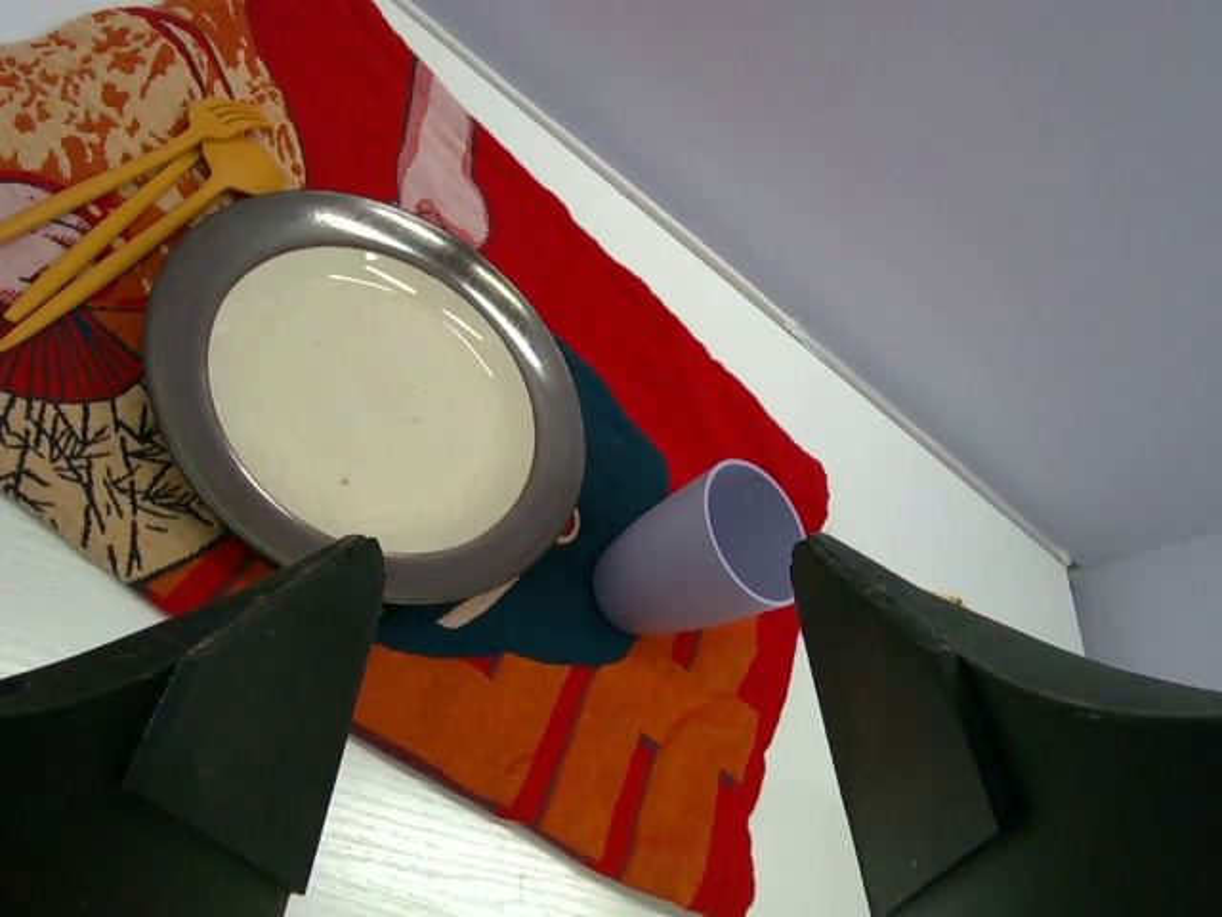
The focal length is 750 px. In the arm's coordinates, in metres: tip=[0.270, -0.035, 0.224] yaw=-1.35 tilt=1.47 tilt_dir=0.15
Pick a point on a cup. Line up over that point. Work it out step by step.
Cup: pixel (697, 554)
Where the gripper would land: (276, 738)
Offset right in the image ≈ 0.150 m
Offset up in the image ≈ 0.089 m
Image right, in the arm's axes = (cos(yaw), sin(yaw)) = (cos(-1.35), sin(-1.35)) = (0.219, -0.976)
Image up, in the arm's axes = (-sin(yaw), cos(yaw)) = (0.976, 0.219)
Move = offset right · image right + offset up · image up = 0.150 · (0.219, -0.976) + 0.089 · (0.976, 0.219) = (0.120, -0.127) m
Target = tip + move = (0.270, -0.035) + (0.120, -0.127) = (0.390, -0.162) m
Distance to move = √(0.120² + (-0.127)²) = 0.175 m
Lined up before the move (within 0.02 m)? 0.175 ≥ 0.02, so no
